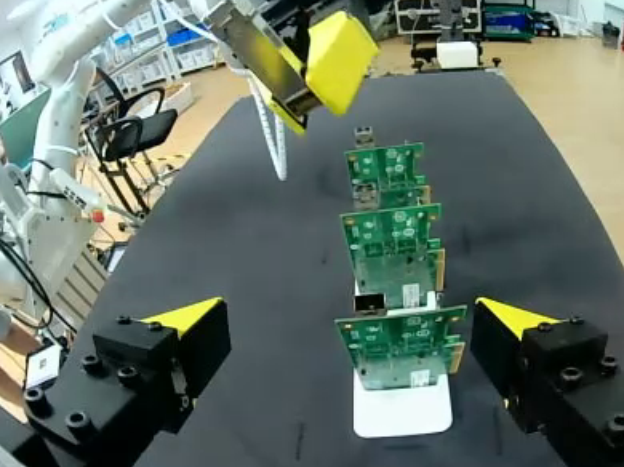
Is the spot at pixel [181, 287] located more distant from the camera compared to the spot at pixel [548, 285]?
Yes.

Which is the more faraway one, the spot at pixel [548, 282] or the spot at pixel [456, 219]?
It's the spot at pixel [456, 219].

How far away does the spot at pixel [186, 439] sit from the point where this was shot?
Maybe 10.4 in.

